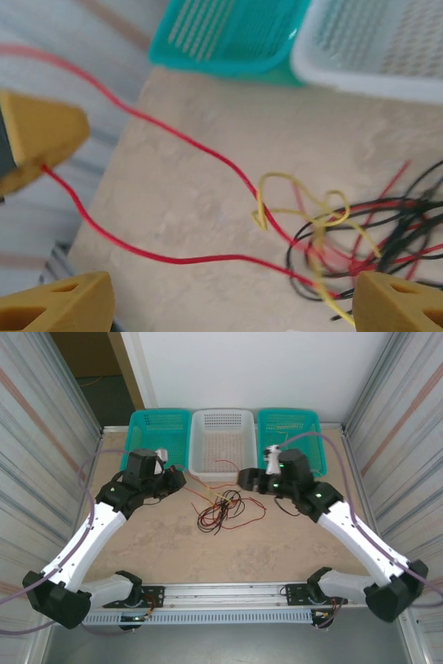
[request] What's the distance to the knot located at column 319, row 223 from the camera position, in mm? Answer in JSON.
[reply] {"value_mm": 360}
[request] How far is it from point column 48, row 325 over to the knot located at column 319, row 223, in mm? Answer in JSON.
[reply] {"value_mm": 328}
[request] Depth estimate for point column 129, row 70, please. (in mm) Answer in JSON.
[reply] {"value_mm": 740}
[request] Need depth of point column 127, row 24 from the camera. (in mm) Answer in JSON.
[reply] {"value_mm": 713}
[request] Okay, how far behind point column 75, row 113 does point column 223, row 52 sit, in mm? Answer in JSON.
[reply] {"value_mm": 381}
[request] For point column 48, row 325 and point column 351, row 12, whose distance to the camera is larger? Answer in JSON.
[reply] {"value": "point column 351, row 12"}
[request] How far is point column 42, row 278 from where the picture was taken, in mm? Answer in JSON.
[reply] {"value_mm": 712}
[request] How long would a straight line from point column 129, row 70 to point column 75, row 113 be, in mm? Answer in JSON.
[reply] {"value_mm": 603}
